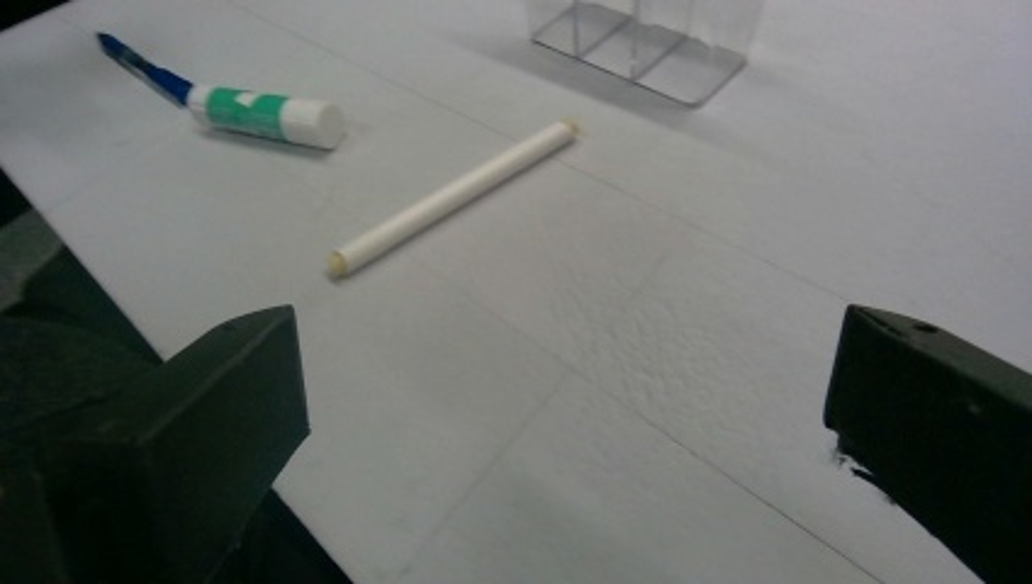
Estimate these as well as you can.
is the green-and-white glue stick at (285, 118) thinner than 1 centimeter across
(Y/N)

N.

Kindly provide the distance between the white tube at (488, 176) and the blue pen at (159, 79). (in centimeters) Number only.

26.2

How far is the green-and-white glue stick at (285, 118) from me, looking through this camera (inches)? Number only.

11.6

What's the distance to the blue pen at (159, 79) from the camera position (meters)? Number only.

0.360

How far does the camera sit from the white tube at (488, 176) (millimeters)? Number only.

269

